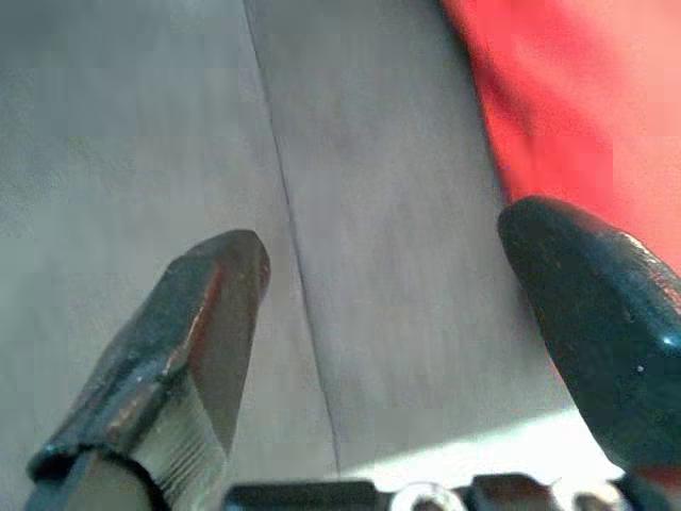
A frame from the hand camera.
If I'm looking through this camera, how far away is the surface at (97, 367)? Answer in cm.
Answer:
5.9
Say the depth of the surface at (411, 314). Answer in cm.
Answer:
28.7
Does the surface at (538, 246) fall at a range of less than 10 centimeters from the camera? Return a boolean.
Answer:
True
